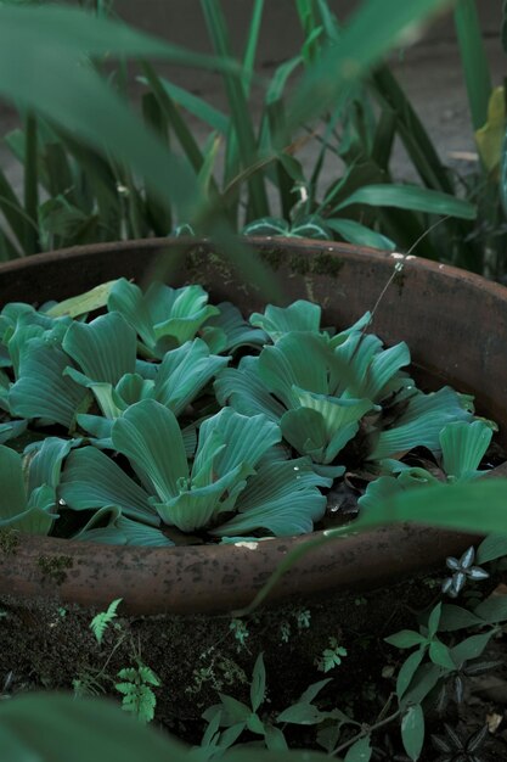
How far does the small weed sprout at 139,690 lie from the point of view of this shot?
1: 1.22 meters
2: 2.66 meters
1: 1.22 meters
Tell me if the ribbed leaf at 279,500 would slide into a 0.1 meters opening without touching the sides.
1: Yes
2: No
1: Yes
Would a 0.012 meters slot accommodate the small weed sprout at 139,690 widthwise?
1: No
2: Yes
1: No
Length of the ribbed leaf at 279,500?
1: 0.07 meters
2: 0.11 meters
2: 0.11 meters
